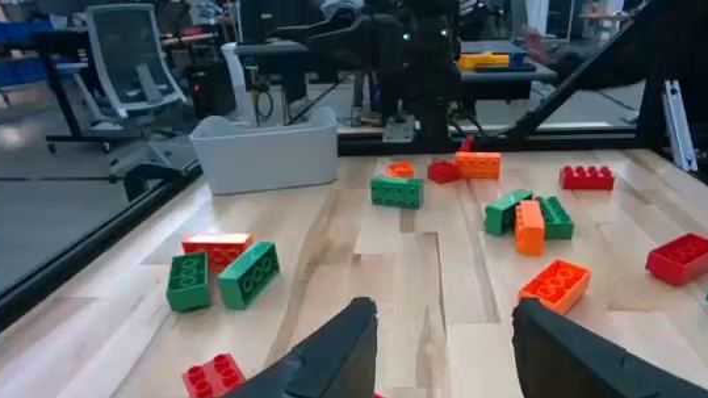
**Question:** Looking through the camera, which side of the red block located at column 685, row 258 does the orange block located at column 558, row 284 sit on, right or left?
**Answer:** left

**Question:** If I push the orange block located at column 558, row 284 from its left side, will it move away from the centre or toward the centre of the photo?
**Answer:** away from the centre

**Question:** On which side should I place a label so it sits over the red block located at column 685, row 258, left or right?
**Answer:** right

**Question:** If the small green block located at column 188, row 288 were moved to the opposite side of the gripper, would it then be to the right of the gripper from the camera's view?
**Answer:** yes

